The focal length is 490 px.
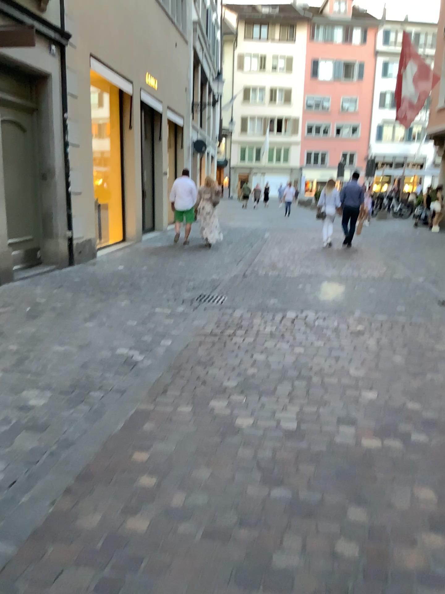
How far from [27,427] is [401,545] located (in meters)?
1.95

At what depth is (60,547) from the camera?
1831 mm

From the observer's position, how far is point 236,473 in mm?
2270

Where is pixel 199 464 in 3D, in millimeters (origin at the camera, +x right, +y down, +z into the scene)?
(-106, 826, 2352)

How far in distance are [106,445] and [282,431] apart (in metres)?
0.94

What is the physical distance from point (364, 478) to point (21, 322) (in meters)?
3.66

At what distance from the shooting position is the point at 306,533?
184 cm

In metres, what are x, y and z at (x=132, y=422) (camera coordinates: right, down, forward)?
(-0.51, 0.75, 2.79)

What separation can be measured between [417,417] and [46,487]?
1.98 metres

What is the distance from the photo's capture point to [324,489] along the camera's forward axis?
85.5 inches

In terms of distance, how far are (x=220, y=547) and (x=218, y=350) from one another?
2.29 metres

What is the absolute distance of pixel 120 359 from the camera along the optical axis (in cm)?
389

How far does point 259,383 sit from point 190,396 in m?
0.51

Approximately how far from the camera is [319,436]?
2.67 meters

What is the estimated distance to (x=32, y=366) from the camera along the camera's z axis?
146 inches

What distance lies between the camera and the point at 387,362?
12.0 feet

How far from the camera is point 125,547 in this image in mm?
1824

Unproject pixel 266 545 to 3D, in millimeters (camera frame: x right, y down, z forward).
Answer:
(167, 948, 1838)
